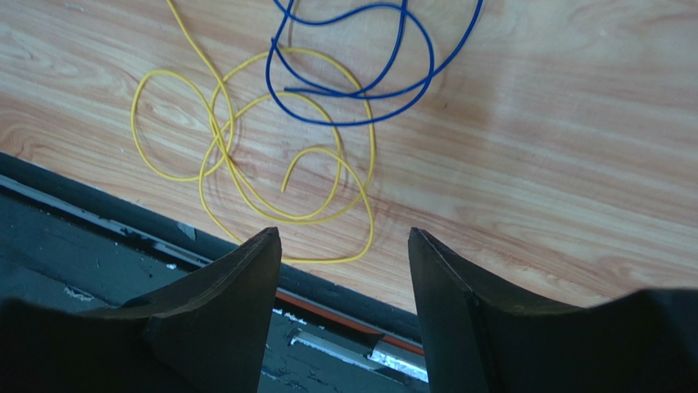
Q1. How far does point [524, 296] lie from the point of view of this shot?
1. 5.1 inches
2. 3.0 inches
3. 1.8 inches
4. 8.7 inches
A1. 2

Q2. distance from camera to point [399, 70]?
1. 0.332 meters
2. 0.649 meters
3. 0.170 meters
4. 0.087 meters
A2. 3

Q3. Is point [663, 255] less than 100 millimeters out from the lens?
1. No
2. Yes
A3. 1

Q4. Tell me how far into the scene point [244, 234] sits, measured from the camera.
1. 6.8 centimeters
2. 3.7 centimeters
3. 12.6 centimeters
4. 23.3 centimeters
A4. 4

